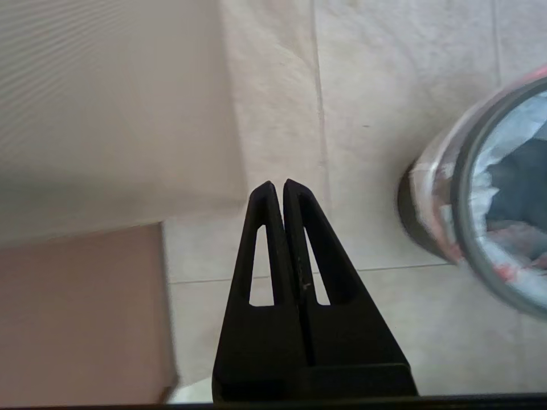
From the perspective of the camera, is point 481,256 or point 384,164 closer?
point 481,256

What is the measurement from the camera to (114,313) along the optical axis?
46.6cm

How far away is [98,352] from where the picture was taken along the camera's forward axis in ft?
1.370

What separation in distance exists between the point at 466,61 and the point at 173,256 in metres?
0.630

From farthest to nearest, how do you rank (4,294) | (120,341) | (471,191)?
(120,341) > (471,191) > (4,294)

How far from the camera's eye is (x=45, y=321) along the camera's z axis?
1.075 feet

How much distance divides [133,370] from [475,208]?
48.1 cm

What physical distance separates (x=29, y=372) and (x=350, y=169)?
1.804 ft

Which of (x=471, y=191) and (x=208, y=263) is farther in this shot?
(x=208, y=263)

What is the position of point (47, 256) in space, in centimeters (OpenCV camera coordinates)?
(-22.0, 5.0, 34.2)

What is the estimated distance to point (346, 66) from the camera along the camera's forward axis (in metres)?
0.680

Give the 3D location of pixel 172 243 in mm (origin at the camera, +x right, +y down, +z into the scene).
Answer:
(-189, 71, 672)

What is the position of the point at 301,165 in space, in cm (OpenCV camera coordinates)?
(4.8, -7.2, 67.6)

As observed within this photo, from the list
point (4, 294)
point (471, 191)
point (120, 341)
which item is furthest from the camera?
point (120, 341)

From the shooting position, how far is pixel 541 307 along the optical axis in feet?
1.270

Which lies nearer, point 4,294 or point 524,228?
point 4,294

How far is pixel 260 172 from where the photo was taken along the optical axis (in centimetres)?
67.8

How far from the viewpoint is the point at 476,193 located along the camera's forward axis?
0.379 meters

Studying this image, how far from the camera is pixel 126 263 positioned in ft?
1.693

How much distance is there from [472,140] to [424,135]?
0.309 m

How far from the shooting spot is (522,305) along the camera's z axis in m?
0.382

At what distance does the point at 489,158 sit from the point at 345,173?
0.302 metres

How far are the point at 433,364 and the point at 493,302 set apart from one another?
0.487 feet
